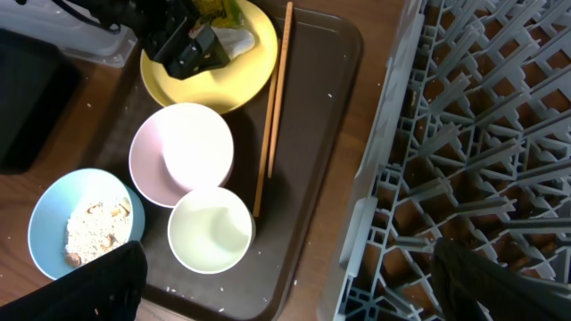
Q: How far in the gripper's pointing direction does the white-pinkish bowl at pixel (181, 154) lie beyond the fingertips?
A: 253 millimetres.
Q: Is the white-pinkish bowl at pixel (181, 154) sitting left or right of the fingertips?
A: Left.
